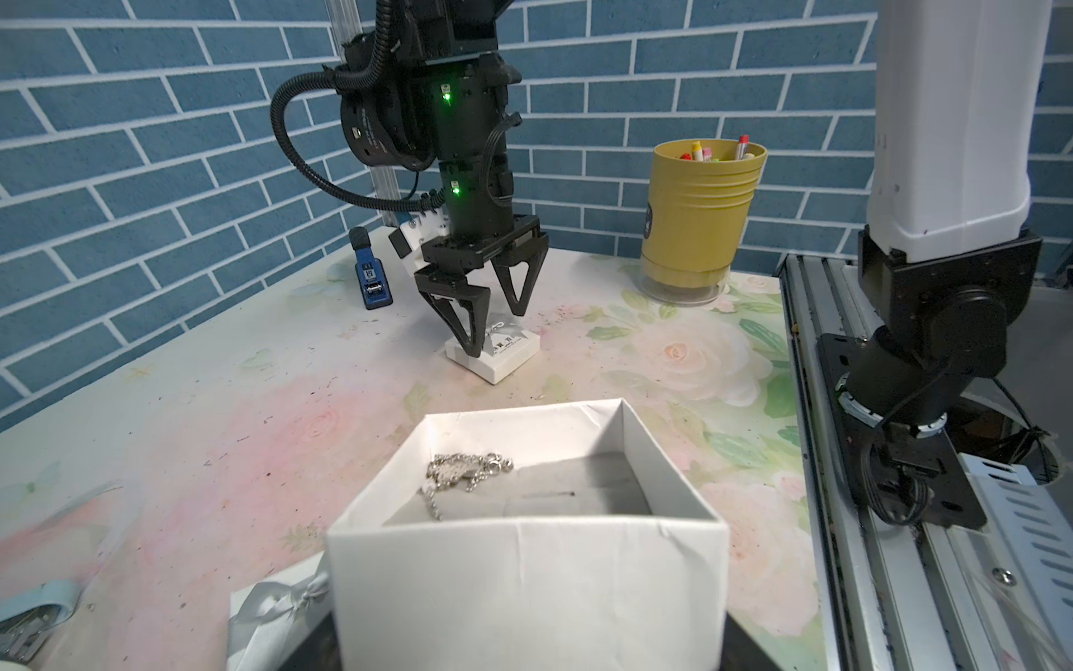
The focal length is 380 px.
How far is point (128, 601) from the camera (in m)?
0.242
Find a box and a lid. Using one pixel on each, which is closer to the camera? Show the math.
Box: at (522, 580), depth ≈ 6.1 cm
Lid: at (507, 358), depth ≈ 38.1 cm
Compare the depths: 6.1 < 38.1
Closer to the camera: box
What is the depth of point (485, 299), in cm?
30.9
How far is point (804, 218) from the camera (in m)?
0.521
